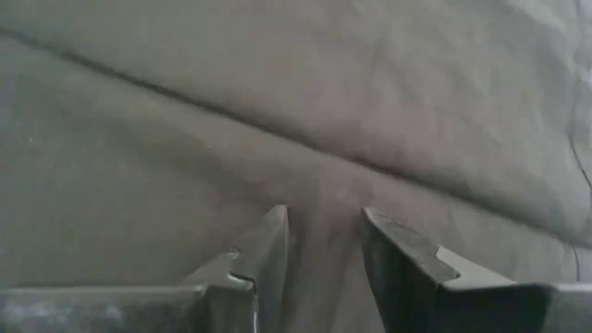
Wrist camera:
Should the hand be moved left or right to match up with the towel located at [277, 83]?
=> Left
In the wrist-mounted camera's picture, how far above or below the tool's aim does the towel located at [277, 83] appear?
=> 0.044 m up
What's the distance to the towel located at [277, 83] from the camera position?
=> 0.130 m
